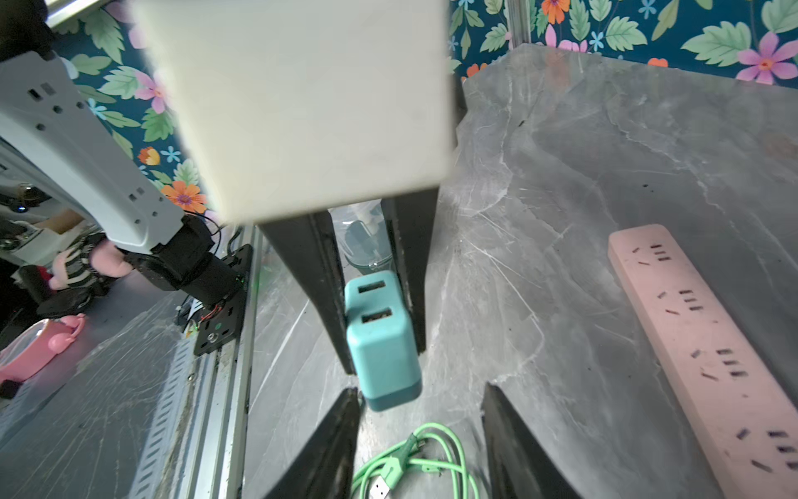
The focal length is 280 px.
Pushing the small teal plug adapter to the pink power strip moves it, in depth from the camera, farther
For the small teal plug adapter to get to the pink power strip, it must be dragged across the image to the right.
